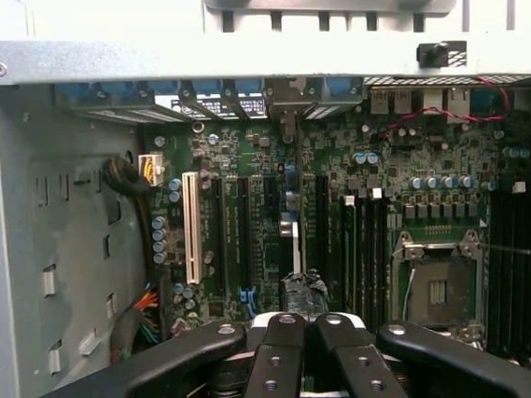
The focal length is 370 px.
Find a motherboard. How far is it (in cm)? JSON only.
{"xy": [370, 199], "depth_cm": 28.9}
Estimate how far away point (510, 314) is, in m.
0.305
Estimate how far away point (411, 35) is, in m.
0.139
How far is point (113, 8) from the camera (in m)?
0.291
